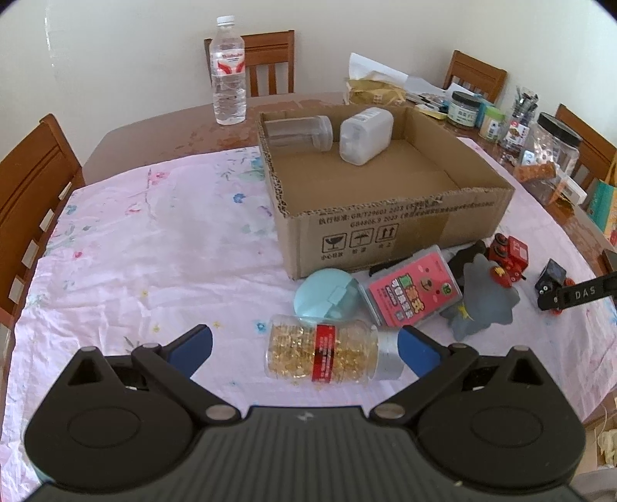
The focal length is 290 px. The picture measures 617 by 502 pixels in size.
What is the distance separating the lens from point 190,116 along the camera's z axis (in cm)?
54.5

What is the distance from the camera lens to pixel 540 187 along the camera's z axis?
0.357 m

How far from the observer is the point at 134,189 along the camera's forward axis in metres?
0.350

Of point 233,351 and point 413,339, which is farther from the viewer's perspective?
point 233,351

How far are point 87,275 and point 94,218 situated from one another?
10.9 cm

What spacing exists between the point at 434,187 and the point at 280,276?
229 millimetres

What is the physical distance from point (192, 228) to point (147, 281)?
0.080 metres

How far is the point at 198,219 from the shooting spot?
30.8cm

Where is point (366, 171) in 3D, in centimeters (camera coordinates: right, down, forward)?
(8.0, -11.5, 35.6)

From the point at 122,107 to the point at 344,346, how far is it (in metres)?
1.387

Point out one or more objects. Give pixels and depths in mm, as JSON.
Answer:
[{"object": "white bottle", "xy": [366, 135], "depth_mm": 330}, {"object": "round teal case", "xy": [326, 295], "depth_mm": 222}, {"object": "grey soft toy", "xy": [483, 301], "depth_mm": 184}, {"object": "cardboard box", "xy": [385, 235], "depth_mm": 239}, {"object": "pink card box", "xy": [412, 291], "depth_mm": 225}, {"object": "pink floral cloth", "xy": [154, 247], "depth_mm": 277}]

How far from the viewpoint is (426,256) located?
0.776ft

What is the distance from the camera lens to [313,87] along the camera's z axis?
1.212m

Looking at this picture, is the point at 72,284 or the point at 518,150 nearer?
the point at 72,284

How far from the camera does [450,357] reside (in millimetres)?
83

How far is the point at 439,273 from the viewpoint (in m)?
0.233

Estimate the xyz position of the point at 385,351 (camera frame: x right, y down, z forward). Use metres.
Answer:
(0.051, 0.059, 0.172)
